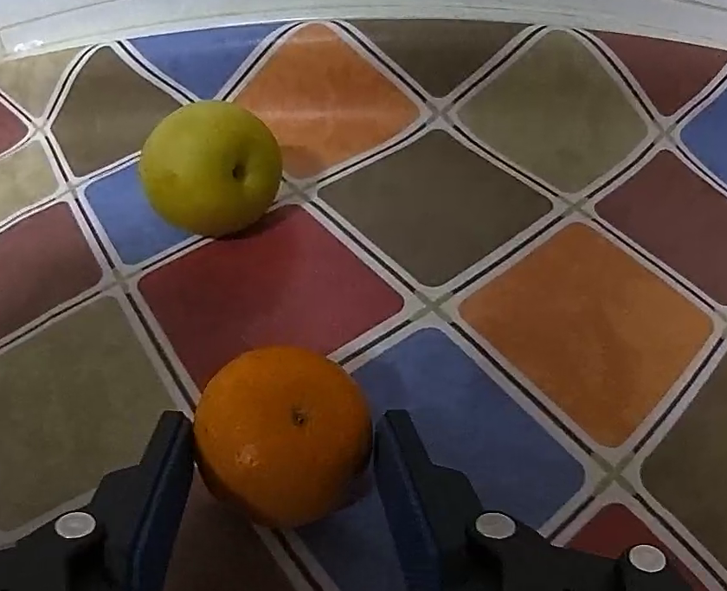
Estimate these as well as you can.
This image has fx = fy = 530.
distance the point at (x=163, y=73) to the orange seen at (x=283, y=434) (centimeters):
19.6
distance the point at (x=407, y=551) to the point at (x=90, y=581) (centimeters):
5.4
distance the point at (x=504, y=465) to the point at (x=106, y=440) (centimeters):
11.0
distance the point at (x=200, y=319) to the point at (x=273, y=170) (centimeters):
5.6
foreground pick, the point at (x=90, y=581) vs the orange seen at (x=283, y=434):
point at (x=90, y=581)
depth margin the point at (x=163, y=73) over the point at (x=200, y=319) (centimeters):
6.0
front-most of the point at (x=273, y=170), the point at (x=106, y=440):
point at (x=106, y=440)
